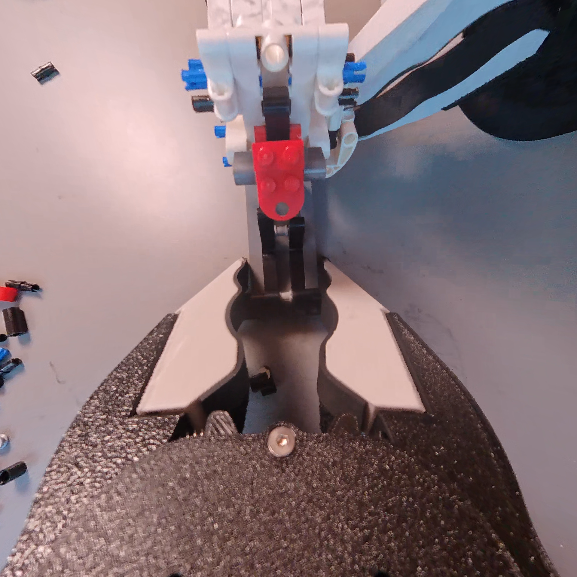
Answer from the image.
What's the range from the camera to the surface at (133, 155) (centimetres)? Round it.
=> The depth is 17 centimetres.
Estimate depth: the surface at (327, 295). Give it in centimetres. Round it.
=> It's 11 centimetres away.
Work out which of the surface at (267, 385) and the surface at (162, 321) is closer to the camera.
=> The surface at (162, 321), by the look of it.
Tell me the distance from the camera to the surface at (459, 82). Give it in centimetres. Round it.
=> I'd say 11 centimetres.
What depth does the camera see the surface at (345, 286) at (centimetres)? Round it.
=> The camera is 11 centimetres from the surface at (345, 286).
